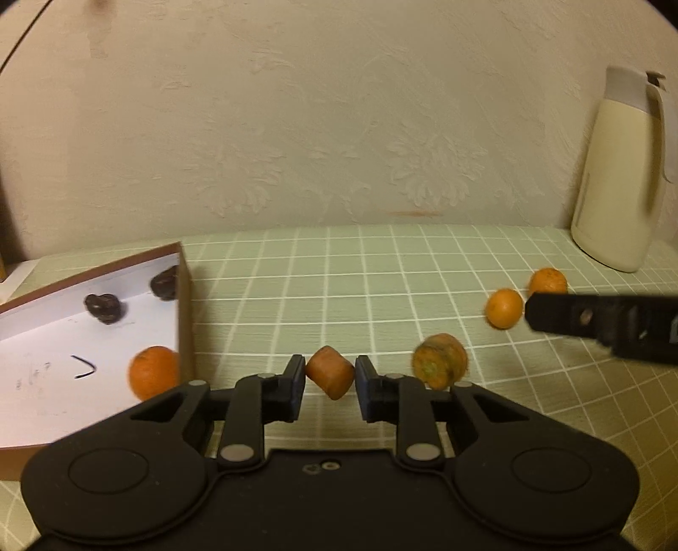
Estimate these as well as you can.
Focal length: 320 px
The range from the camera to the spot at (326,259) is 12.6 inches.
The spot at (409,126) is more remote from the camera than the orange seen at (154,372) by 6.5 inches.
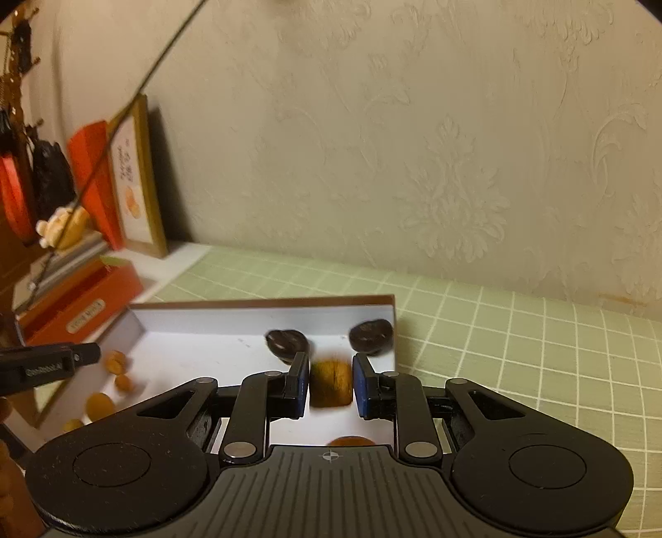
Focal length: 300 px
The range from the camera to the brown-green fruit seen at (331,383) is 4.8 inches.
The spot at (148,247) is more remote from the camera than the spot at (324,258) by 4.9 inches.
